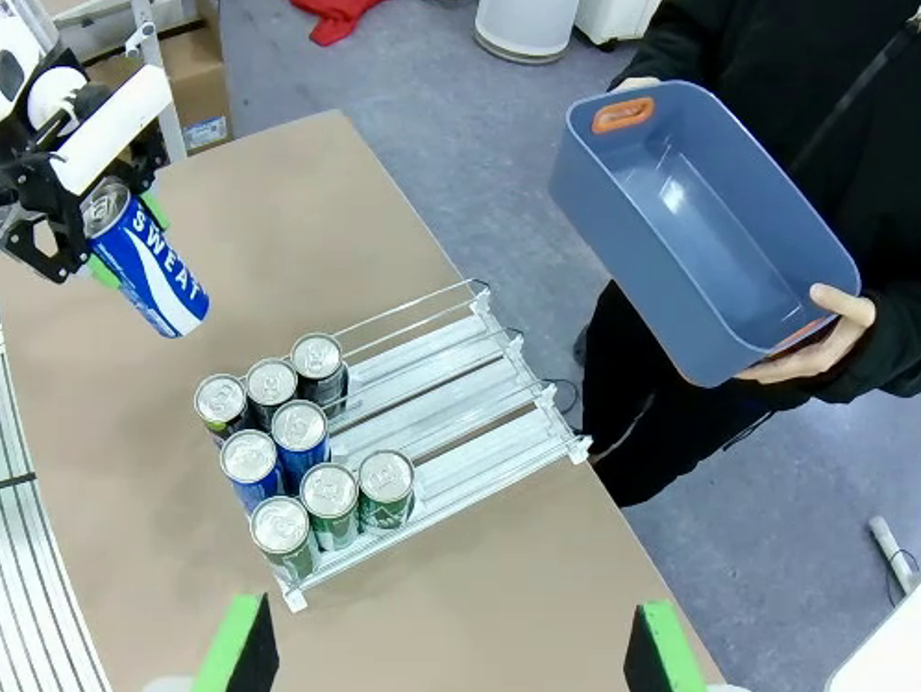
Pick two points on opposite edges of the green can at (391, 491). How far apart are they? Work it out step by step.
Real span ~ 4.8 cm
Opposite edges: (359, 491), (413, 491)
Span in the image = 413 - 359 = 54 px
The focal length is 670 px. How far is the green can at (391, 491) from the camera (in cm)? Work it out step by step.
Depth = focal length * real span / span in the image = 670 * 4.8 / 54 = 59.6 cm
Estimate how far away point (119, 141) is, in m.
0.286
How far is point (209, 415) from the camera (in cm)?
61.4
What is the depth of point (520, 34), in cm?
223.6
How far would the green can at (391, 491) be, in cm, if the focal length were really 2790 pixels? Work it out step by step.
Depth = focal length * real span / span in the image = 2790 * 4.8 / 54 = 248.0 cm
